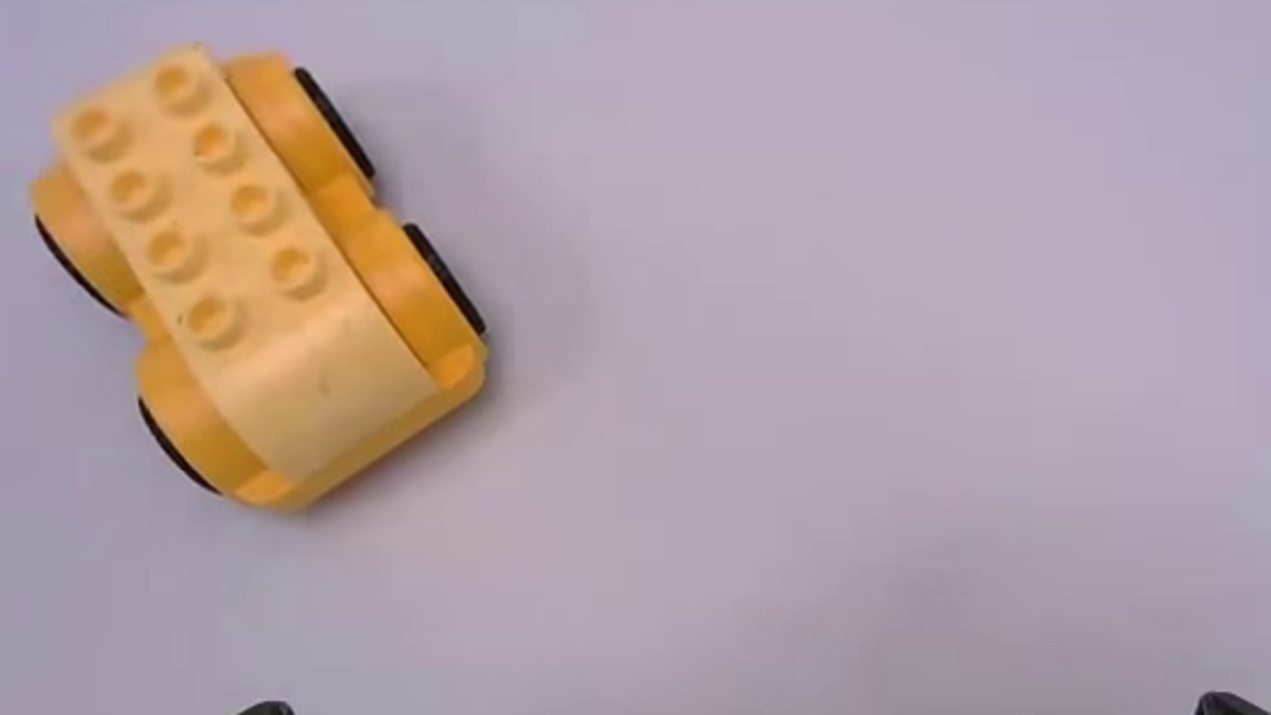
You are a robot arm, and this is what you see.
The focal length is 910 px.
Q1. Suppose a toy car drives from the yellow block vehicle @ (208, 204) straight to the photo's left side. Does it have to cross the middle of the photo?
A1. no

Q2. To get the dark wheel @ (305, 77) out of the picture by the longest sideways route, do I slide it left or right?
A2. right

